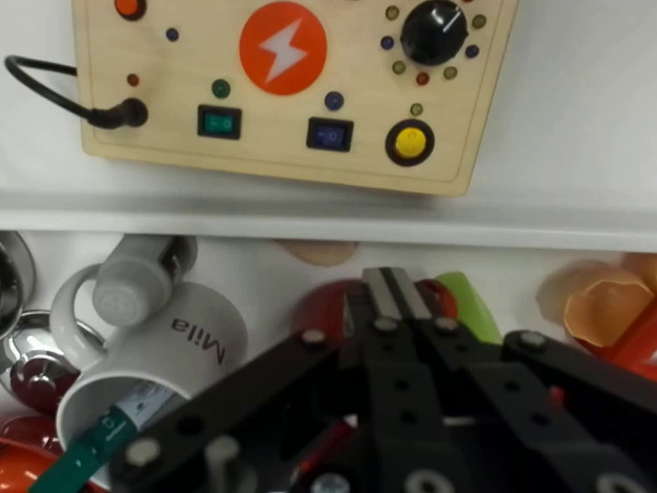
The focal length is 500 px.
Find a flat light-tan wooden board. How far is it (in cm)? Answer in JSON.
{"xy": [280, 114], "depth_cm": 23.6}
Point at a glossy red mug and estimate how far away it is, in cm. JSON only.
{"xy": [324, 305], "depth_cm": 28.7}
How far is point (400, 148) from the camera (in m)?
0.235
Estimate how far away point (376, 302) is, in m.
0.144
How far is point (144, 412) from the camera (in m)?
0.259
